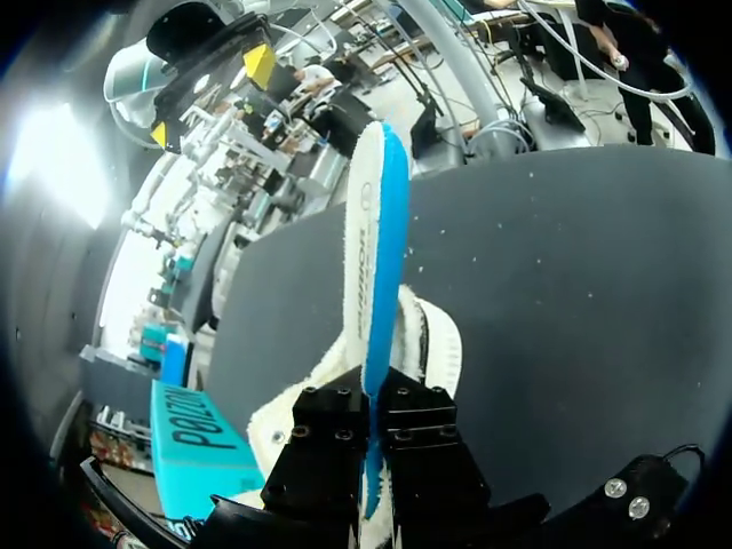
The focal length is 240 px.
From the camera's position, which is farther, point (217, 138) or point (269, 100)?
point (269, 100)

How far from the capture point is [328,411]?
2.88 inches

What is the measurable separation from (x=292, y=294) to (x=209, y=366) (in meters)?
0.41

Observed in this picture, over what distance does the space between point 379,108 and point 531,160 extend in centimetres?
278.8

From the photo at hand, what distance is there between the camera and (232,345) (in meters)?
0.43

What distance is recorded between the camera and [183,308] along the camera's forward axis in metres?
1.33

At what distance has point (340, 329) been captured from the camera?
247 mm

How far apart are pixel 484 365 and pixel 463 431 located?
50mm

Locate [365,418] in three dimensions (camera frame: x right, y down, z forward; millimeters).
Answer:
(-3, 49, 77)

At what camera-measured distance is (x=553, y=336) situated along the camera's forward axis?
0.406 feet

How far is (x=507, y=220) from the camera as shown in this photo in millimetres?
175

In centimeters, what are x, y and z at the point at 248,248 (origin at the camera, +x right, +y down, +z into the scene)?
(-33.8, -8.9, 59.3)

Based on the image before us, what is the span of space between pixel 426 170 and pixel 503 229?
0.84 m

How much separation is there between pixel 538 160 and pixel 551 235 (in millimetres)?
86

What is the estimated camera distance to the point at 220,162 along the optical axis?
295.4cm

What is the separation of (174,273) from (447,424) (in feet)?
6.99

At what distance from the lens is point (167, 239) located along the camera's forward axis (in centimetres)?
102.4

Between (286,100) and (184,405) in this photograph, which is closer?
(184,405)

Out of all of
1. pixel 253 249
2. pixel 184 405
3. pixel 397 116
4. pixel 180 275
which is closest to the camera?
pixel 184 405

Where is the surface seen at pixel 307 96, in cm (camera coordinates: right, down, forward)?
(-60.8, -169.5, 168.2)

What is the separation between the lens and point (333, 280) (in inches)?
11.28

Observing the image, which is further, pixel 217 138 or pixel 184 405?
pixel 217 138

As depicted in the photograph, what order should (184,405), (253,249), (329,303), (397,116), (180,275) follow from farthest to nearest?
1. (397,116)
2. (180,275)
3. (253,249)
4. (184,405)
5. (329,303)
